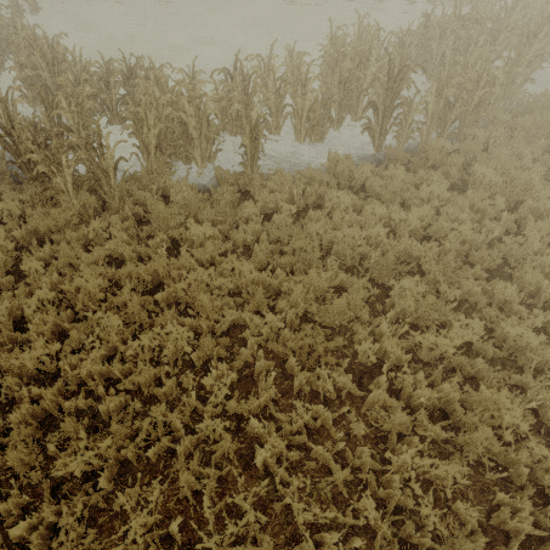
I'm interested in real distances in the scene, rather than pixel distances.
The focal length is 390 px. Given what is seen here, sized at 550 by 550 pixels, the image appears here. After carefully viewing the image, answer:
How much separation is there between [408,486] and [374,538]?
0.72 m

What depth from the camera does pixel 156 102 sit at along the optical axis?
27.2 feet

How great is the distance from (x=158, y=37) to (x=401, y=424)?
16534mm

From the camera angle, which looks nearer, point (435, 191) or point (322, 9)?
point (435, 191)

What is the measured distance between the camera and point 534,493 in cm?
471

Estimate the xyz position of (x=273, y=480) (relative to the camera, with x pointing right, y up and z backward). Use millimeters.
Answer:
(-35, -2424, -4526)

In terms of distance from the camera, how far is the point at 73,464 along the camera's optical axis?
3.81m

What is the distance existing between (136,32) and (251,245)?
13823 millimetres

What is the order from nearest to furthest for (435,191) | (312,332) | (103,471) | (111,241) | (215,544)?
1. (215,544)
2. (103,471)
3. (312,332)
4. (111,241)
5. (435,191)

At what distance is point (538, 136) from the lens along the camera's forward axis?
9.64m

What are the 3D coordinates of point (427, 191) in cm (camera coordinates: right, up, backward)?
(275, 152, -757)

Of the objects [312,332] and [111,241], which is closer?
[312,332]

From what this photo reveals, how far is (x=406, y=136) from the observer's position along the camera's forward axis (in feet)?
30.1

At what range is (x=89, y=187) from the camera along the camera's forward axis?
286 inches

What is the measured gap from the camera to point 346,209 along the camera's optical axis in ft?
25.6

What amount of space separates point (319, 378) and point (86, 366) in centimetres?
317

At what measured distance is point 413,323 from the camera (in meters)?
6.16

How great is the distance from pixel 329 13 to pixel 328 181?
1319cm

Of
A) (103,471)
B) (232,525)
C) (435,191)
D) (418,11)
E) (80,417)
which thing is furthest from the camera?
(418,11)

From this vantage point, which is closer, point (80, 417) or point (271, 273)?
point (80, 417)

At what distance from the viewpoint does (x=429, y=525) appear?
416cm

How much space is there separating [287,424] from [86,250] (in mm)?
4713

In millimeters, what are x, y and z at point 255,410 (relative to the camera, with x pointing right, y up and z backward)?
(-273, -1761, -4957)
